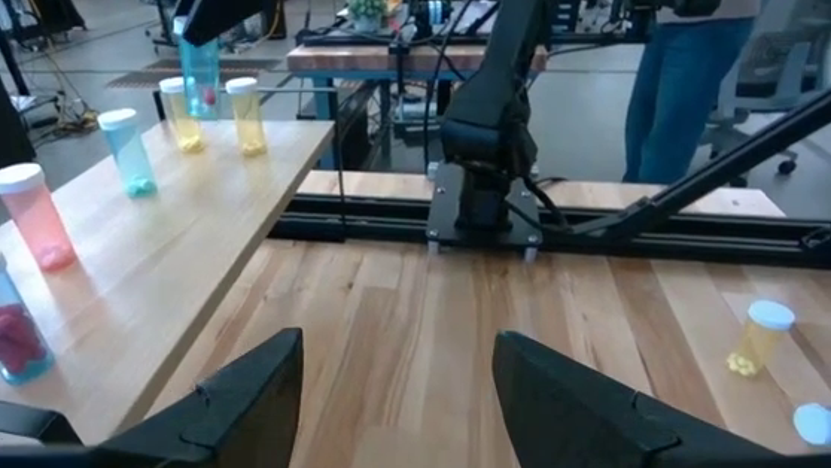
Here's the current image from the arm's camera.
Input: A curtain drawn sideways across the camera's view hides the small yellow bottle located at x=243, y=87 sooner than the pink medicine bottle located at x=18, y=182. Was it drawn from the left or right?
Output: right
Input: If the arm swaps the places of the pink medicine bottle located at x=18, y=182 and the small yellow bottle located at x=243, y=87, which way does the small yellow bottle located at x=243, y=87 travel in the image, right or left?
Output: left
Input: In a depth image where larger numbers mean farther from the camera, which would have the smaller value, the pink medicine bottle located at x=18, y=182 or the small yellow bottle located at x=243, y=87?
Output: the pink medicine bottle
